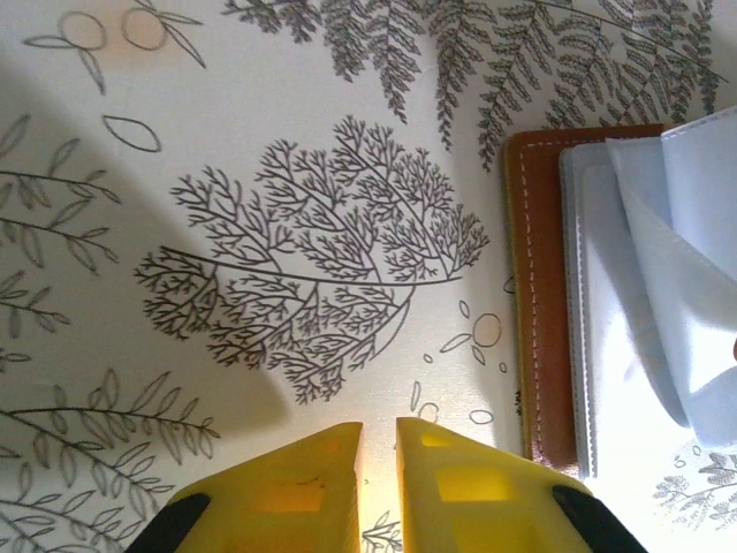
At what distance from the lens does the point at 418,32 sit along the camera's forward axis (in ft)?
0.323

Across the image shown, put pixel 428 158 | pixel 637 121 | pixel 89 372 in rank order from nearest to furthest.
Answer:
1. pixel 89 372
2. pixel 428 158
3. pixel 637 121

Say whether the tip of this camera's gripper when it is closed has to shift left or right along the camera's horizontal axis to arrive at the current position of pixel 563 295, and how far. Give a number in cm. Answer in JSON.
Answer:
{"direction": "right", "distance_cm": 4.8}

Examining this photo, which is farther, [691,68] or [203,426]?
[691,68]

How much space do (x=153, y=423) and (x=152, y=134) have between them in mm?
52

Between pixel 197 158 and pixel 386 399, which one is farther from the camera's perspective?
pixel 386 399

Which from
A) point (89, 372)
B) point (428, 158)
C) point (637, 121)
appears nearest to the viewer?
point (89, 372)

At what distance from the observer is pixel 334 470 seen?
0.070 m

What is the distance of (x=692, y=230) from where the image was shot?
12.6cm

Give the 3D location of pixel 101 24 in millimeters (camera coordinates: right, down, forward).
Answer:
(-44, -41, 73)

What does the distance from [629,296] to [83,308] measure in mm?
126

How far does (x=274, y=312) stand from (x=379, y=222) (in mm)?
30

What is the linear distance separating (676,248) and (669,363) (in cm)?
3.4

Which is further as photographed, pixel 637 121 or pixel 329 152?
pixel 637 121

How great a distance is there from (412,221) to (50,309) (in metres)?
0.071

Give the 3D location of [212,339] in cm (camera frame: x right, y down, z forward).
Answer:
(-3.0, 1.2, 8.5)

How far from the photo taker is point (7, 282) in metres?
0.070

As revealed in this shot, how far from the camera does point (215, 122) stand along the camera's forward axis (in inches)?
3.22

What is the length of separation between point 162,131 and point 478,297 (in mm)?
78

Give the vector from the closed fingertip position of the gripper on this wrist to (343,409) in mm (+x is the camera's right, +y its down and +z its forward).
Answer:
(-8, -5, 4)

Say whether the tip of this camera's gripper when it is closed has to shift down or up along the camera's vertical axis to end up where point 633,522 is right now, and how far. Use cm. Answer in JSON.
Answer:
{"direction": "down", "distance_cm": 4.8}

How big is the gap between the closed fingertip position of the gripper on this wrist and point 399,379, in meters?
0.015

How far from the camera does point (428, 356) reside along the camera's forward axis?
0.351 feet

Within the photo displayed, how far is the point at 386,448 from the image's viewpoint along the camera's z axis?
10.4 centimetres

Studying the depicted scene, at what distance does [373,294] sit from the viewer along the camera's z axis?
0.099m

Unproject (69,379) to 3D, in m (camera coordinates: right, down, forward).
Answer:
(-0.051, 0.017, 0.075)

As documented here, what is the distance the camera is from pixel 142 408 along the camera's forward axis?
8.0cm
